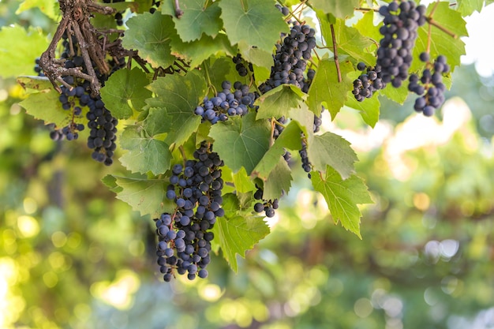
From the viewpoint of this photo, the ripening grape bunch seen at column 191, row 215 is 4.1 ft away.
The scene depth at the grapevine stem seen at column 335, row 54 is 4.0 ft.
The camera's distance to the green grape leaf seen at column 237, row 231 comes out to 4.2 ft.
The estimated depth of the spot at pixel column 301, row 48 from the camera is 4.0 ft.
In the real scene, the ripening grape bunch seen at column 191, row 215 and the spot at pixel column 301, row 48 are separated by 0.9 ft, point to point.
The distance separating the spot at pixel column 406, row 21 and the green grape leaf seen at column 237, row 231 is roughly 1.3 ft.
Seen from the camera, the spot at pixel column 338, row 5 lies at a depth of 3.7 ft.
